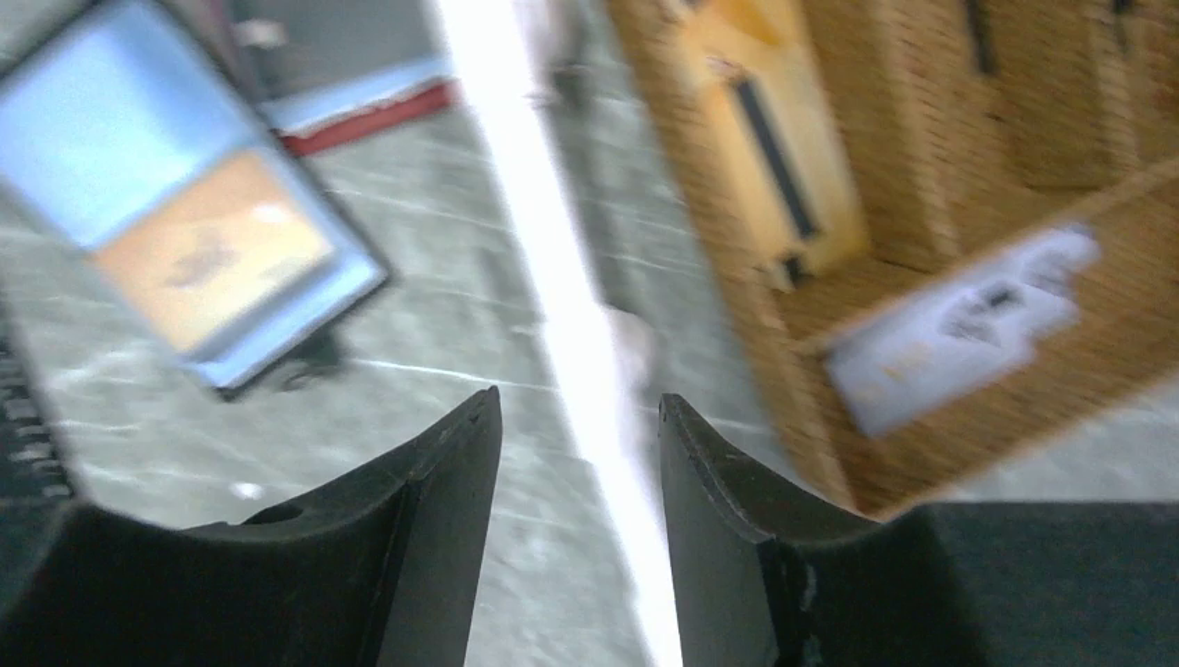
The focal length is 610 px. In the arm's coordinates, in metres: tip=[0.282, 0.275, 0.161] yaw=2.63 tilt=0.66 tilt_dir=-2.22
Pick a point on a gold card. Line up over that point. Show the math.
Gold card: at (227, 243)
Spot straight below the gripper: (562, 325)
Gap right in the picture ≈ -0.143 m
Gap up in the picture ≈ 0.031 m
Picture right, in the arm's axes = (cos(yaw), sin(yaw)) = (cos(2.63), sin(2.63)) = (-0.872, 0.490)
Picture up, in the arm's axes = (-sin(yaw), cos(yaw)) = (-0.490, -0.872)
Move = gap right × picture right + gap up × picture up = -0.143 × (-0.872, 0.490) + 0.031 × (-0.490, -0.872) = (0.110, -0.097) m
Target = tip + move = (0.282, 0.275) + (0.110, -0.097) = (0.392, 0.178) m
Length of the move = √(0.110² + (-0.097)²) = 0.147 m
Lined up before moving (within 0.02 m)? 0.147 ≥ 0.02, so no
